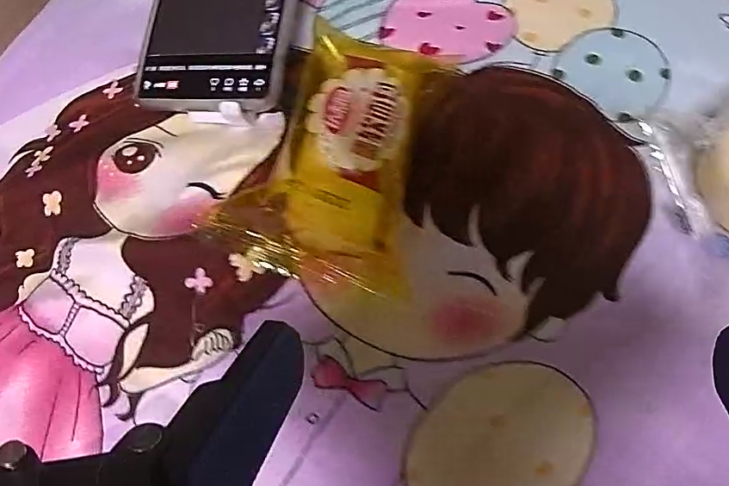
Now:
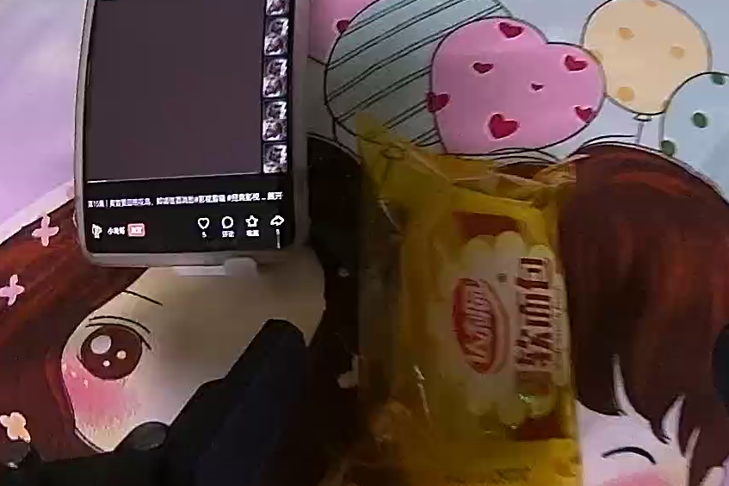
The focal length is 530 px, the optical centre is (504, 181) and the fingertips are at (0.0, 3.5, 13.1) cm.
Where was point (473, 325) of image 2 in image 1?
[336, 108]
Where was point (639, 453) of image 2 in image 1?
[481, 281]
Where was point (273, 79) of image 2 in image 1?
[272, 0]
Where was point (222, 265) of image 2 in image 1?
[219, 110]
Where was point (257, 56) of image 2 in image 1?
out of view
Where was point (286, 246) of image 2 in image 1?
[262, 98]
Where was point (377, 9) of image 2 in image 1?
out of view
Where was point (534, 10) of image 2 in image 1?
out of view
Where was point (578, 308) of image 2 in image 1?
[447, 158]
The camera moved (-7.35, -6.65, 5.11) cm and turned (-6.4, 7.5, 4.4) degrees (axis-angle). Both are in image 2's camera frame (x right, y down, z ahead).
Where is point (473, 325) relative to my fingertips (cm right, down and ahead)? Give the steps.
In image 1: (336, 108)
Lens distortion: small
With the camera's turn undone = (336, 108) rotated by (6.4, -7.5, -4.4) degrees = (243, 58)
Parallax in y = 58 - 325 = -267 px
Pixels from centre = 58 - 181 = -123 px
Depth = (focal length * move down - pixels from centre * move ahead) / parallax = (530 * (-6.65) - (-123) * 5.11) / (-267) = (-3524.5 - (-628.53)) / (-267) = -2895.97 / (-267) = 10.8 cm
Right of the camera = (x - centre x) * depth / focal length = (473 - 504) * 10.8 / 530 = -0.6 cm
Down from the camera = (y - centre y) * depth / focal length = (325 - 181) * 10.8 / 530 = 2.9 cm
Offset = (right, down, depth) - fingertips = (-0.6, 2.9, 10.8) - (0.0, 3.5, 13.1) = (-0.6, -0.6, -2.3) cm
Would the fingertips close on that exact spot? maybe
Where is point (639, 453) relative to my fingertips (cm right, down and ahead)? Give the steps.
In image 1: (481, 281)
Lens distortion: too large to triangulate
Estimated depth ~ 14.4 cm
Right of the camera ~ 4.2 cm
Down from the camera ~ 8.4 cm
Offset = (right, down, depth) - fingertips = (4.2, 8.4, 14.4) - (0.0, 3.5, 13.1) = (4.2, 4.9, 1.3) cm
Would the fingertips close on that exact spot? no
